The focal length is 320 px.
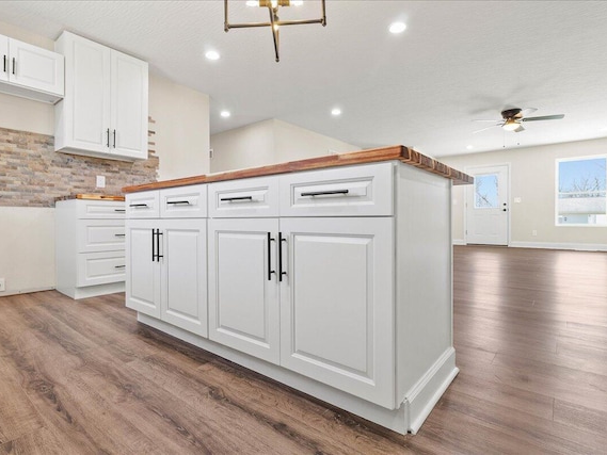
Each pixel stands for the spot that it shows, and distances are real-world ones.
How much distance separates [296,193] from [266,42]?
9.54 ft

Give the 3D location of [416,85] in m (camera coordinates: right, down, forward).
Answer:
(1.57, -1.99, 4.61)

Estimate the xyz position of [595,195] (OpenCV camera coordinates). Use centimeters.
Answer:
(662, -72, 765)

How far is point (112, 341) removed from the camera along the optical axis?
185 centimetres

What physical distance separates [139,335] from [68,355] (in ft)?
1.23

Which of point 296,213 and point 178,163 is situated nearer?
point 296,213

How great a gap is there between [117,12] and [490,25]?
3514 mm

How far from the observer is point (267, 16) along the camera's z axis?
311cm

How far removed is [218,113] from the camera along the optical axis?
564 centimetres

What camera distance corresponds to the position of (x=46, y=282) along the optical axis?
3.26m

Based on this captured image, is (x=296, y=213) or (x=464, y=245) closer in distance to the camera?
(x=296, y=213)

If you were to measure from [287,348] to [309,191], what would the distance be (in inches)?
25.1

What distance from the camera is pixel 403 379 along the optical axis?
1082 millimetres

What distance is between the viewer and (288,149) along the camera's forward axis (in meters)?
6.40

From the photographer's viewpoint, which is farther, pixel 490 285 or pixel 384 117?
pixel 384 117

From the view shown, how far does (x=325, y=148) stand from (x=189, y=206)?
6039mm

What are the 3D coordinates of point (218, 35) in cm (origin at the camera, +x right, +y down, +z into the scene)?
(-89, -198, 330)

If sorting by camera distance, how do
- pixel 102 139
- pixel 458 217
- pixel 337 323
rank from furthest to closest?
pixel 458 217
pixel 102 139
pixel 337 323

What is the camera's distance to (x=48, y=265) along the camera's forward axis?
10.7 feet

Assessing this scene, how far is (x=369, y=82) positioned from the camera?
4.50m

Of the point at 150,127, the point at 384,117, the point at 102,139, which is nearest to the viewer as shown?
the point at 102,139

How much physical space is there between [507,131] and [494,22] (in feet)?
14.8

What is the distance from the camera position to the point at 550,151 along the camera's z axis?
26.4 ft
